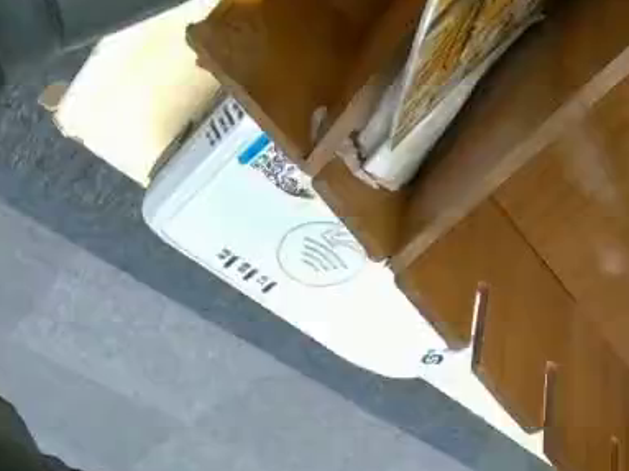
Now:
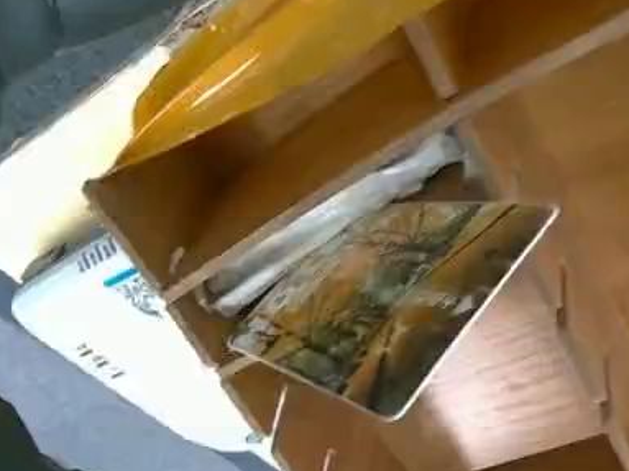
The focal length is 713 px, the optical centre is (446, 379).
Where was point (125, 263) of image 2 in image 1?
[253, 126]
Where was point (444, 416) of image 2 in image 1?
out of view
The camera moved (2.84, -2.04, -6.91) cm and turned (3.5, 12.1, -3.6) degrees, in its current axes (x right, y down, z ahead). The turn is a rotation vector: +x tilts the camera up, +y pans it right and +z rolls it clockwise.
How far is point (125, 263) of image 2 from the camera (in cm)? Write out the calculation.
Same point in image 1: (253, 126)
Lens distortion: small
With the camera's turn undone = (253, 126) rotated by (-3.5, -12.1, 3.6) degrees = (102, 139)
Shift in y = 139 - 263 = -124 px
Pixels from centre = 139 - 379 = -240 px
Depth = (focal length * move down - pixels from centre * move ahead) / shift = (713 * (-2.04) - (-240) * (-6.91)) / (-124) = (-1454.52 - 1658.4) / (-124) = -3112.92 / (-124) = 25.1 cm
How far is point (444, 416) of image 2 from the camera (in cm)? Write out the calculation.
Same point in image 1: out of view, so can't triangulate
Depth ~ 25.9 cm
